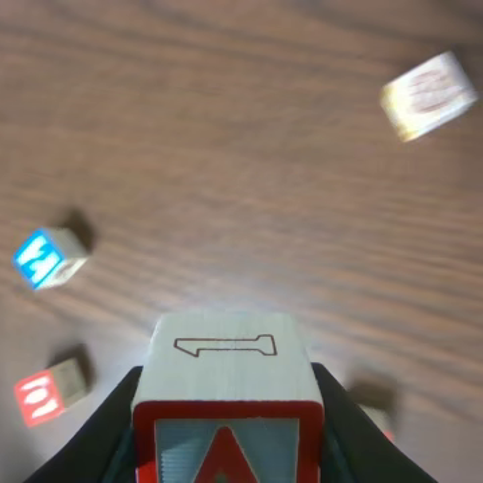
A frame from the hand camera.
Q: Could you tell me the width of the cube located at (51, 256) in millimetres? No need to be exact. Leave out the unit.
A: 45
Q: What's the depth to the cube located at (51, 256) in millimetres? No need to be exact. Leave out the unit.
A: 287
